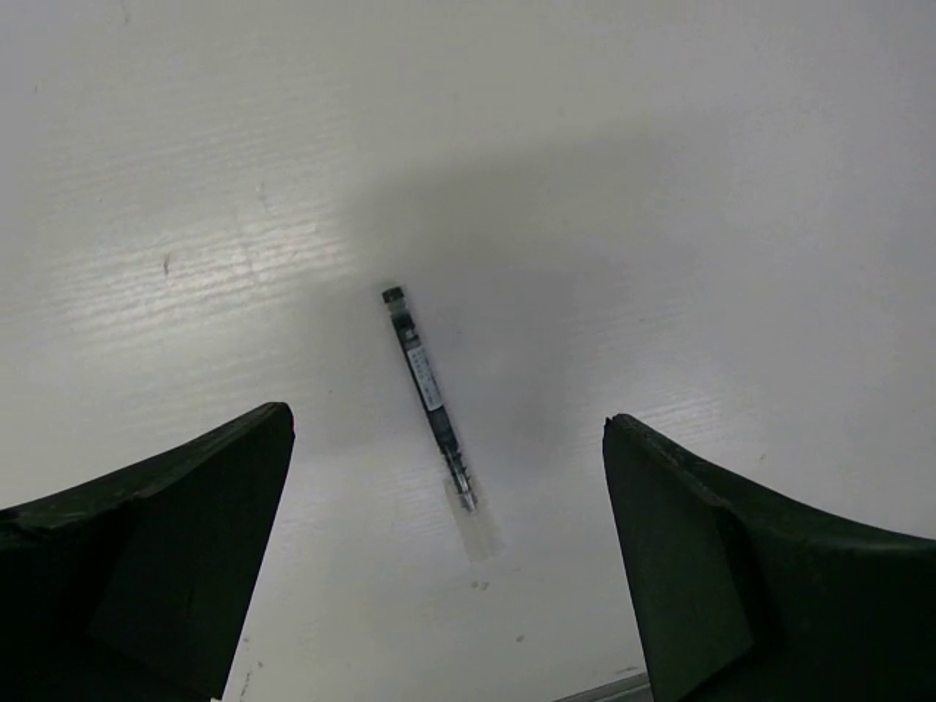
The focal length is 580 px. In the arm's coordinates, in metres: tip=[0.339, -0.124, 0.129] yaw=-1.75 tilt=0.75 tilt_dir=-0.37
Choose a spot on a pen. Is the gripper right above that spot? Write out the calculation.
Pen: pixel (395, 300)
Where the gripper would land: (412, 355)
Offset right in the image ≈ -0.008 m
Offset up in the image ≈ 0.025 m
Image right, in the arm's axes = (cos(yaw), sin(yaw)) = (cos(-1.75), sin(-1.75)) = (-0.178, -0.984)
Image up, in the arm's axes = (-sin(yaw), cos(yaw)) = (0.984, -0.178)
Move = offset right × image right + offset up × image up = -0.008 × (-0.178, -0.984) + 0.025 × (0.984, -0.178) = (0.026, 0.003) m
Goal = tip + move = (0.339, -0.124) + (0.026, 0.003) = (0.365, -0.121) m
Distance to move = √(0.026² + 0.003²) = 0.026 m
Lined up (within 0.02 m)? 0.026 ≥ 0.02, so no
